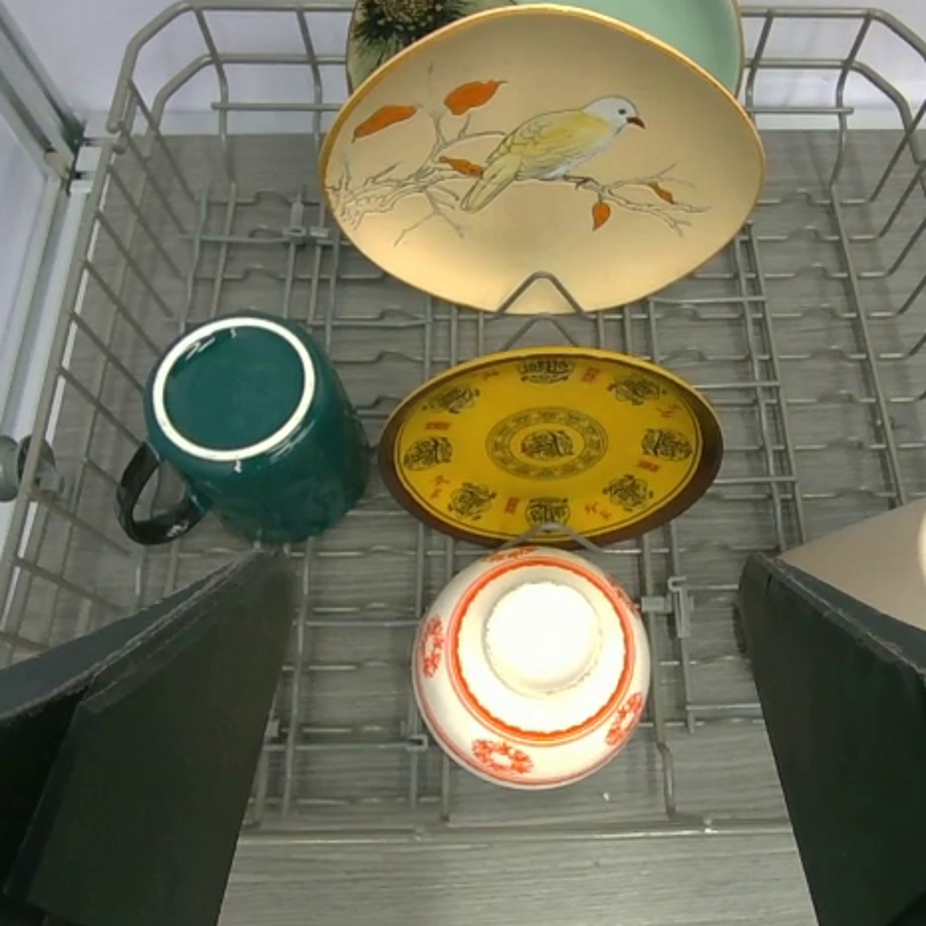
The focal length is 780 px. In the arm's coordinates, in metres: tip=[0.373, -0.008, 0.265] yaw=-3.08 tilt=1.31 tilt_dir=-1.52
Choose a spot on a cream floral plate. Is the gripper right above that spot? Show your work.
Cream floral plate: pixel (537, 138)
Spot straight below the gripper: (511, 714)
Offset right in the image ≈ 0.012 m
Offset up in the image ≈ 0.241 m
Image right, in the arm's axes = (cos(yaw), sin(yaw)) = (cos(-3.08), sin(-3.08)) = (-0.998, -0.062)
Image up, in the arm's axes = (-sin(yaw), cos(yaw)) = (0.062, -0.998)
Move = offset right · image right + offset up · image up = 0.012 · (-0.998, -0.062) + 0.241 · (0.062, -0.998) = (0.003, -0.241) m
Goal = tip + move = (0.373, -0.008) + (0.003, -0.241) = (0.376, -0.249) m
Length of the move = √(0.003² + (-0.241)²) = 0.241 m
Lined up (within 0.02 m)? 0.241 ≥ 0.02, so no
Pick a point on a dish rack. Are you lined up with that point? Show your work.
Dish rack: pixel (855, 342)
Spot straight below the gripper: (511, 714)
Offset right in the image ≈ 0.205 m
Offset up in the image ≈ 0.219 m
Image right, in the arm's axes = (cos(yaw), sin(yaw)) = (cos(-3.08), sin(-3.08)) = (-0.998, -0.062)
Image up, in the arm's axes = (-sin(yaw), cos(yaw)) = (0.062, -0.998)
Move = offset right · image right + offset up · image up = 0.205 · (-0.998, -0.062) + 0.219 · (0.062, -0.998) = (-0.191, -0.231) m
Goal = tip + move = (0.373, -0.008) + (-0.191, -0.231) = (0.182, -0.239) m
Length of the move = √((-0.191)² + (-0.231)²) = 0.300 m
Lined up (within 0.02 m)? 0.300 ≥ 0.02, so no
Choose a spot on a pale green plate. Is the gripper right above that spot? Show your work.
Pale green plate: pixel (700, 24)
Spot straight below the gripper: (511, 714)
Offset right in the image ≈ 0.089 m
Offset up in the image ≈ 0.302 m
Image right, in the arm's axes = (cos(yaw), sin(yaw)) = (cos(-3.08), sin(-3.08)) = (-0.998, -0.062)
Image up, in the arm's axes = (-sin(yaw), cos(yaw)) = (0.062, -0.998)
Move = offset right · image right + offset up · image up = 0.089 · (-0.998, -0.062) + 0.302 · (0.062, -0.998) = (-0.070, -0.307) m
Goal = tip + move = (0.373, -0.008) + (-0.070, -0.307) = (0.303, -0.315) m
Length of the move = √((-0.070)² + (-0.307)²) = 0.315 m
Lined up (within 0.02 m)? 0.315 ≥ 0.02, so no
